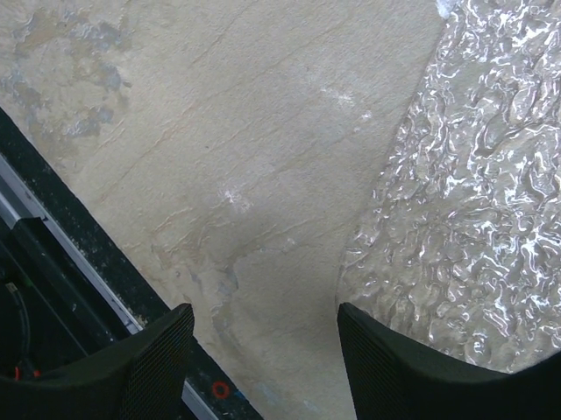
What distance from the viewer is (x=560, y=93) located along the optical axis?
5.00 inches

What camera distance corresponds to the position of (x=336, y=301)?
158 mm

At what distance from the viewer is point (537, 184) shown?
0.131m

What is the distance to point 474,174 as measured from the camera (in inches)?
5.40

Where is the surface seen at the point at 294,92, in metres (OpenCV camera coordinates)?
(0.006, -0.048, 0.157)

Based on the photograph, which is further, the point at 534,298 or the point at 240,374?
the point at 240,374

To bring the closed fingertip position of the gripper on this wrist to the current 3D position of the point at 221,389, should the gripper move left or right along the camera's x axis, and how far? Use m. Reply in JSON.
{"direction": "left", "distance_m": 0.024}

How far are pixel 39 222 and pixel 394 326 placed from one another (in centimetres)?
20.4

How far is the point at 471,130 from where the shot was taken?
137 millimetres

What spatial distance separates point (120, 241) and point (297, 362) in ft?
0.350

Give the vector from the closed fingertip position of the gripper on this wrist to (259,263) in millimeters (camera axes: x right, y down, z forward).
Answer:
(-4, -14, 23)

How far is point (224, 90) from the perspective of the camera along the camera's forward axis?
0.167 m

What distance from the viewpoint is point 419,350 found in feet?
0.296

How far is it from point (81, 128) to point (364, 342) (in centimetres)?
17.6

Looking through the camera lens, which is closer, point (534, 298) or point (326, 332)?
point (534, 298)

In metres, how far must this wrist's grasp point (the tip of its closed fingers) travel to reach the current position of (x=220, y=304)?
0.039

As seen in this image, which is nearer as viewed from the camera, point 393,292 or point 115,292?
point 393,292

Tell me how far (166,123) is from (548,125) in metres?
0.153

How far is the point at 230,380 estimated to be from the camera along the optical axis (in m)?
0.187

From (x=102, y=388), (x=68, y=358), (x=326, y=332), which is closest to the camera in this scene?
(x=102, y=388)

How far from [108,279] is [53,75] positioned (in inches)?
4.55

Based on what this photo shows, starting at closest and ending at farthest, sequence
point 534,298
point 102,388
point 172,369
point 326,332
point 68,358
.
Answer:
point 102,388 < point 172,369 < point 534,298 < point 326,332 < point 68,358

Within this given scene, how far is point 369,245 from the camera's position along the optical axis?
0.152m

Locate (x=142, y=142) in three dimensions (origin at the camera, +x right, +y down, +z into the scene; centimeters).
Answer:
(-6.7, -3.3, 18.4)

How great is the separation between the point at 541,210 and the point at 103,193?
0.630 feet

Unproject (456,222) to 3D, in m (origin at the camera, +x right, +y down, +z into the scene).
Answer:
(0.064, 0.005, 0.140)

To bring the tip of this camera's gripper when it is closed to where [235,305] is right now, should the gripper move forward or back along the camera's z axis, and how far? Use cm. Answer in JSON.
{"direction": "forward", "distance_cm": 2.9}
